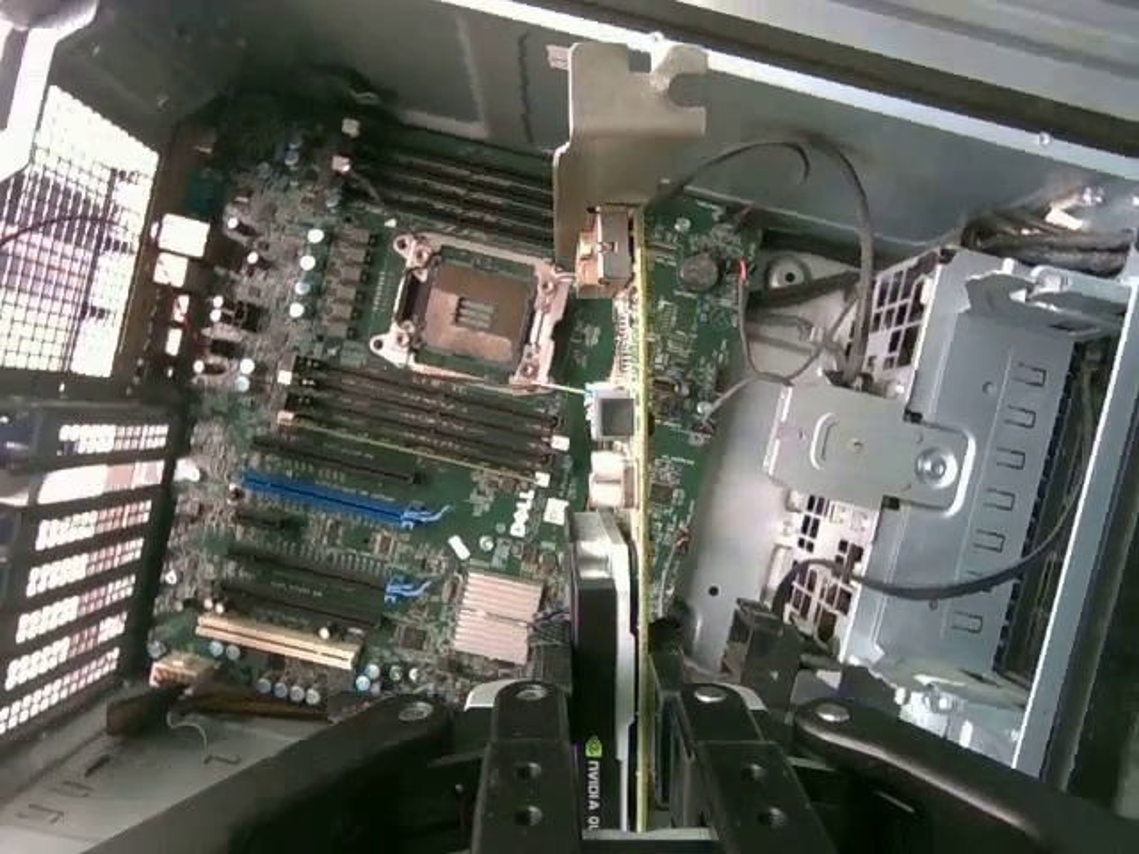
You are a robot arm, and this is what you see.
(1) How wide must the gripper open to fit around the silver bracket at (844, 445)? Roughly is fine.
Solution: around 0.05 m
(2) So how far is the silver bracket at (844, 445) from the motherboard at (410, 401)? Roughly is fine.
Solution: around 0.22 m
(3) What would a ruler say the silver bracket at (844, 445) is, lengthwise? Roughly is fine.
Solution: around 0.09 m
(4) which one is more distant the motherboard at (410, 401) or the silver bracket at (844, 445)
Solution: the motherboard
